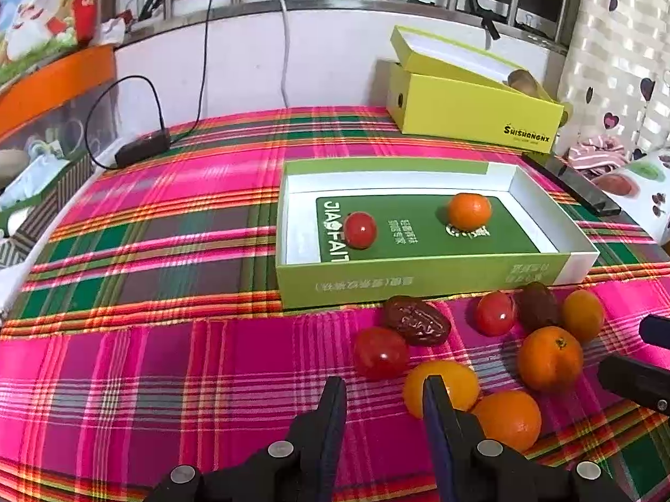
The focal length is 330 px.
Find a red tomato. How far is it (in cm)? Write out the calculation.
Pixel: (361, 229)
Endpoints: (360, 211), (360, 249)
Apparent size = 249 - 211 = 38 px
Physical size ≈ 2.8 cm
Depth = focal length * physical size / apparent size = 330 * 2.8 / 38 = 24.3 cm
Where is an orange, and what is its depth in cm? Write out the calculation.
Pixel: (469, 211)
Endpoints: (469, 193), (469, 232)
Apparent size = 232 - 193 = 39 px
Physical size ≈ 3.3 cm
Depth = focal length * physical size / apparent size = 330 * 3.3 / 39 = 27.9 cm
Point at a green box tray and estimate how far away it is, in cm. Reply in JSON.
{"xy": [427, 280], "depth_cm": 20.8}
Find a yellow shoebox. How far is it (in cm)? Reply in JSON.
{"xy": [469, 103], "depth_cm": 41.5}
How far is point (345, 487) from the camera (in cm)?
13.7
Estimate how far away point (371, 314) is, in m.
0.21
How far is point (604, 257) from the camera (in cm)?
28.7
